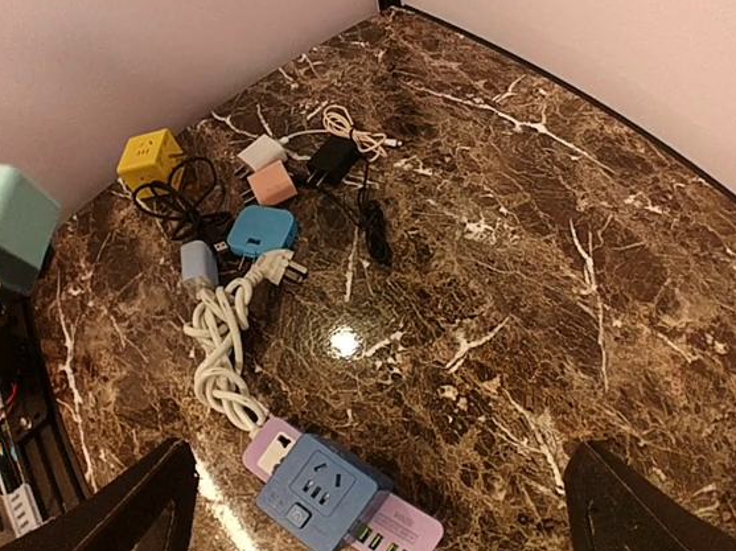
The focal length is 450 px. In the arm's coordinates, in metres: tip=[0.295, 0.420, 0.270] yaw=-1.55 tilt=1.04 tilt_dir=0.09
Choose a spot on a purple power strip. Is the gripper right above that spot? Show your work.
Purple power strip: at (407, 526)
Where the gripper would land: (423, 497)
Error right in the picture ≈ -0.010 m
Error up in the picture ≈ -0.021 m
Picture right, in the arm's axes = (cos(yaw), sin(yaw)) = (cos(-1.55), sin(-1.55)) = (0.021, -1.000)
Picture up, in the arm's axes = (-sin(yaw), cos(yaw)) = (1.000, 0.021)
Move = error right × picture right + error up × picture up = -0.010 × (0.021, -1.000) + (-0.021) × (1.000, 0.021) = (-0.021, 0.010) m
New position = tip + move = (0.295, 0.420) + (-0.021, 0.010) = (0.274, 0.430) m
Distance to move = √((-0.021)² + 0.010²) = 0.023 m
Lined up (within 0.02 m)? 0.023 ≥ 0.02, so no
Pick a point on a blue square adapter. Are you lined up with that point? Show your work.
Blue square adapter: at (263, 229)
Where the gripper would land: (423, 497)
Error right in the picture ≈ -0.150 m
Error up in the picture ≈ 0.249 m
Picture right, in the arm's axes = (cos(yaw), sin(yaw)) = (cos(-1.55), sin(-1.55)) = (0.021, -1.000)
Picture up, in the arm's axes = (-sin(yaw), cos(yaw)) = (1.000, 0.021)
Move = error right × picture right + error up × picture up = -0.150 × (0.021, -1.000) + 0.249 × (1.000, 0.021) = (0.246, 0.155) m
New position = tip + move = (0.295, 0.420) + (0.246, 0.155) = (0.541, 0.575) m
Distance to move = √(0.246² + 0.155²) = 0.291 m
Lined up (within 0.02 m)? 0.291 ≥ 0.02, so no
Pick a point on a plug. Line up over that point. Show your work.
Plug: at (336, 156)
Where the gripper would land: (423, 497)
Error right in the picture ≈ -0.078 m
Error up in the picture ≈ 0.329 m
Picture right, in the arm's axes = (cos(yaw), sin(yaw)) = (cos(-1.55), sin(-1.55)) = (0.021, -1.000)
Picture up, in the arm's axes = (-sin(yaw), cos(yaw)) = (1.000, 0.021)
Move = error right × picture right + error up × picture up = -0.078 × (0.021, -1.000) + 0.329 × (1.000, 0.021) = (0.327, 0.085) m
New position = tip + move = (0.295, 0.420) + (0.327, 0.085) = (0.622, 0.505) m
Distance to move = √(0.327² + 0.085²) = 0.338 m
Lined up before moving (within 0.02 m)? 0.338 ≥ 0.02, so no
